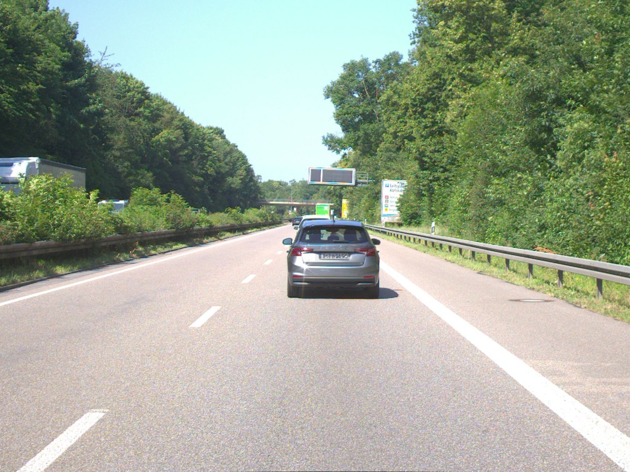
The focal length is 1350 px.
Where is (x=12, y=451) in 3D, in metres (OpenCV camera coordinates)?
(-1.91, 1.35, 8.53)

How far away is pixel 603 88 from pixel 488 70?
42.0 meters

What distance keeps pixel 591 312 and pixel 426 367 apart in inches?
320

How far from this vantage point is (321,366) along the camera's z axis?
44.2 ft

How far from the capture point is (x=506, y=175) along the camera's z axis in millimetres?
54981

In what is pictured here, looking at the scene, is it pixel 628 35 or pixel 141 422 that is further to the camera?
pixel 628 35

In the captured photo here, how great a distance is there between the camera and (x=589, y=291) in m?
26.4

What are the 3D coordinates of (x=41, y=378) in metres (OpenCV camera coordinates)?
(-2.50, 1.30, 12.38)

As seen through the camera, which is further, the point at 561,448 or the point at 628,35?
the point at 628,35

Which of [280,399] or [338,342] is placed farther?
[338,342]

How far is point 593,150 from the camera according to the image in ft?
125

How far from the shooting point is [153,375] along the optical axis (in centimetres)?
1271

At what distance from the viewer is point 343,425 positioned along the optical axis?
9.71 meters

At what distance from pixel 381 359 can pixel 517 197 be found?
39.4 m

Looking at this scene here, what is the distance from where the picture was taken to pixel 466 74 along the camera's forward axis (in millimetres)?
79473

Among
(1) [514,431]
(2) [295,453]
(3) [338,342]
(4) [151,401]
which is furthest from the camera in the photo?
(3) [338,342]

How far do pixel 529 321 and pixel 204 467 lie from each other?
1173cm

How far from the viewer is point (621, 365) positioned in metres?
13.7

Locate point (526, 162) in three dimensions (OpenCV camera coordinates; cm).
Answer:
(793, -276, 5057)

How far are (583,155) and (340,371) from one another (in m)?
26.6

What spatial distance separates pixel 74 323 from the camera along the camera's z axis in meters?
18.4

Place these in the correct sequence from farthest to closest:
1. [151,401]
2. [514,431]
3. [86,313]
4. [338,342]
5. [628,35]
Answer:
[628,35], [86,313], [338,342], [151,401], [514,431]

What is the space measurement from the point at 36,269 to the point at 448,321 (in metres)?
14.0
